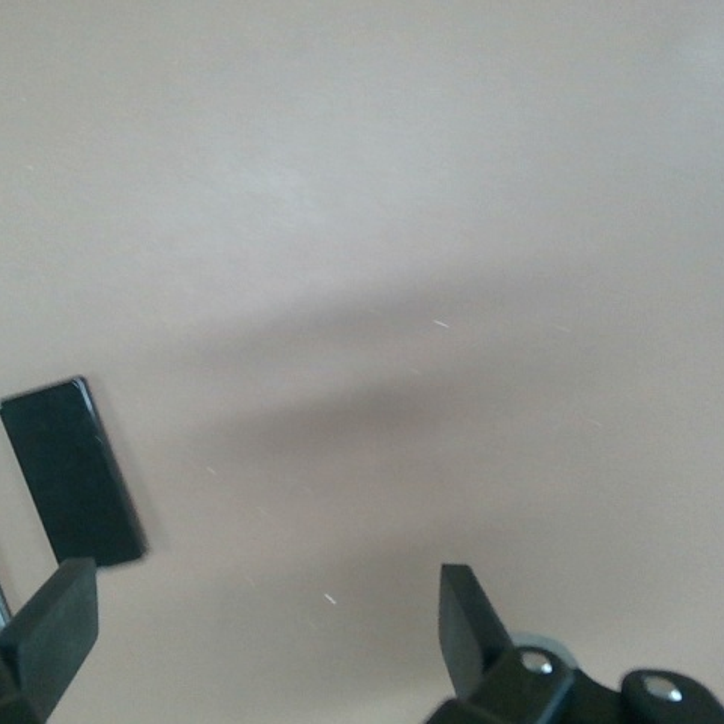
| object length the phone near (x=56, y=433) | 16 centimetres |
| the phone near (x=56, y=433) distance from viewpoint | 46 centimetres |
